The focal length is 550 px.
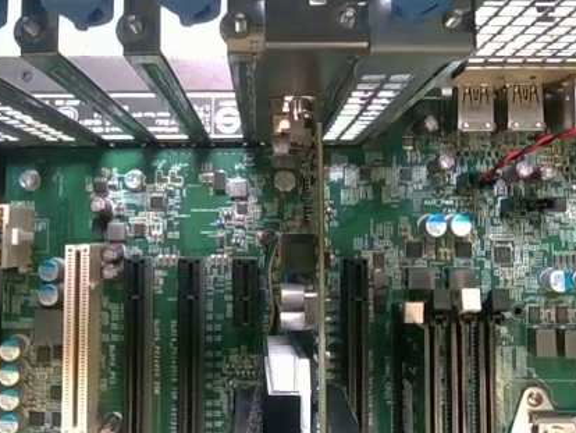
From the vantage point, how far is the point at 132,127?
181 millimetres

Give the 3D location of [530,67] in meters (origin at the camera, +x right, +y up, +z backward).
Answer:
(0.080, 0.049, -0.184)

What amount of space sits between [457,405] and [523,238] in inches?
2.67

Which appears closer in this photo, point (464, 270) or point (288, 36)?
point (288, 36)

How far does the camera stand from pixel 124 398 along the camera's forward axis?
207 mm

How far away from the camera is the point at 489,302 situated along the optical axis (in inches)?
7.85

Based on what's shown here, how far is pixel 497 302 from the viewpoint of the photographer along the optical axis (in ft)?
0.648

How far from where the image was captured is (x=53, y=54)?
0.105 meters

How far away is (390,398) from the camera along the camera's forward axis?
0.697ft

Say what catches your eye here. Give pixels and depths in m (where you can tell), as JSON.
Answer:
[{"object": "motherboard", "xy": [205, 203], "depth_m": 0.212}, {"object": "gpu", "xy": [305, 315]}]

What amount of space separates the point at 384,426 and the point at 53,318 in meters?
0.132

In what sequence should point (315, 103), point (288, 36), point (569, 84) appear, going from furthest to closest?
point (569, 84), point (315, 103), point (288, 36)

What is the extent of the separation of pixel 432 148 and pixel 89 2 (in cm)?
15.3

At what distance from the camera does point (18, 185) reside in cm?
20.8

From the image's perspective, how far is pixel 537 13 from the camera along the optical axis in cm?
13.9

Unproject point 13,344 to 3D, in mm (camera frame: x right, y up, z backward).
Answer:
(-104, -48, -200)

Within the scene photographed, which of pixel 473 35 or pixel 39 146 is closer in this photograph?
pixel 473 35

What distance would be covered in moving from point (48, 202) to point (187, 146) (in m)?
0.059
